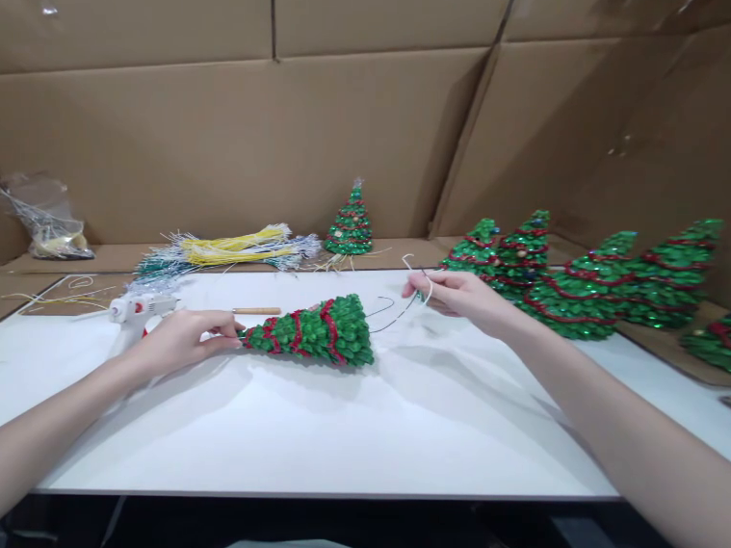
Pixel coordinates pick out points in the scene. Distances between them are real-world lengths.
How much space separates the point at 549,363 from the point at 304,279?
344mm

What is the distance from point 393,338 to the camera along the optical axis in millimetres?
424

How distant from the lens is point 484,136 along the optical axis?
65.1 centimetres

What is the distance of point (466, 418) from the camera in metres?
0.335

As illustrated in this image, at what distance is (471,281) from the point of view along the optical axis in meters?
0.370

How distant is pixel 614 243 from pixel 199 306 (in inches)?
20.34

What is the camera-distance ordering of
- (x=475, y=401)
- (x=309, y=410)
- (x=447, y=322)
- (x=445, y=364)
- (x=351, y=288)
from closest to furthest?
(x=309, y=410) → (x=475, y=401) → (x=445, y=364) → (x=447, y=322) → (x=351, y=288)

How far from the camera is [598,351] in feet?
1.557

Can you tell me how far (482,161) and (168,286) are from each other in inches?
26.58

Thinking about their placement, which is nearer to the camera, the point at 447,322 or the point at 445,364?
the point at 445,364

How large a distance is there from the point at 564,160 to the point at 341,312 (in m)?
0.647

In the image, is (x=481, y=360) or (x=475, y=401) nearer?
(x=475, y=401)

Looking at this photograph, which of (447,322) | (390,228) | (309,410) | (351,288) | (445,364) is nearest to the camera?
(309,410)

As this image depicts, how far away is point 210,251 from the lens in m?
0.515

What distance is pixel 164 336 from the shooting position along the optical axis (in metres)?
0.255

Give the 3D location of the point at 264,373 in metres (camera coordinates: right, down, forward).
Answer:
(-0.113, 0.150, 0.330)

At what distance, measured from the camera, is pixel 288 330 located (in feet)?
1.068

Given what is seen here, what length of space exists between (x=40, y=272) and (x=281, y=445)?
23.95 inches

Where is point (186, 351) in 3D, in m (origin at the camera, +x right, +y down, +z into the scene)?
(-0.173, 0.104, 0.264)

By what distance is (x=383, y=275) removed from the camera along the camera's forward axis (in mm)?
584

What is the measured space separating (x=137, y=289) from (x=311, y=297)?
30.4 cm

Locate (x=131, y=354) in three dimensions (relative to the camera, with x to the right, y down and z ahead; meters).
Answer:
(-0.217, 0.104, 0.237)
